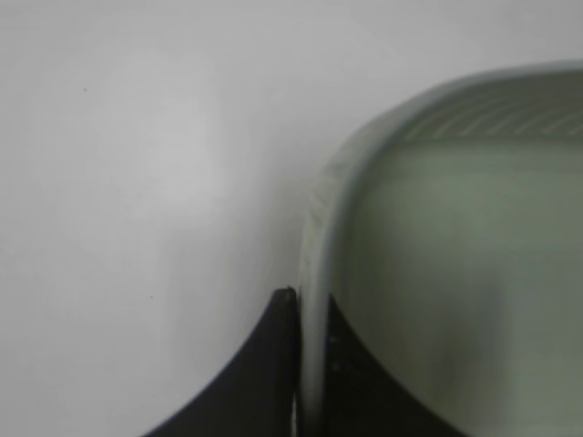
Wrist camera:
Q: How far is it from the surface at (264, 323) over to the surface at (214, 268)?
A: 15.0 centimetres
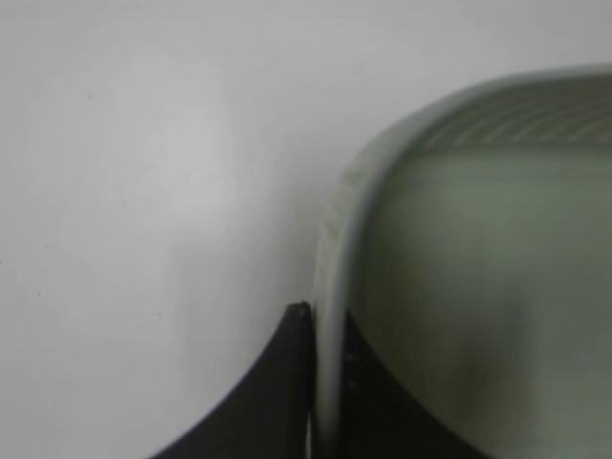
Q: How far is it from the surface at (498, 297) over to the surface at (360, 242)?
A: 6.2 centimetres
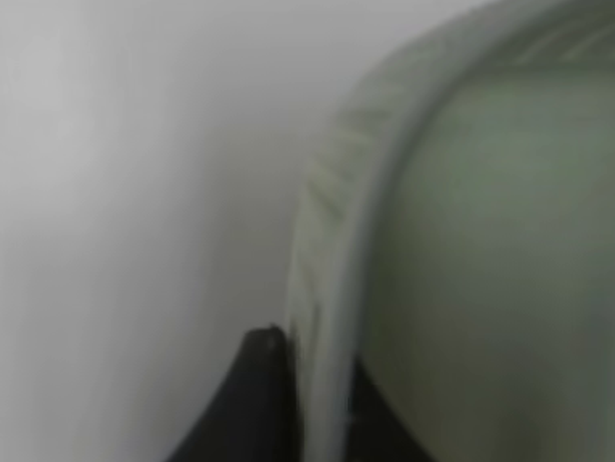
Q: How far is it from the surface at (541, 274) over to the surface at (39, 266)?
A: 13.4 centimetres
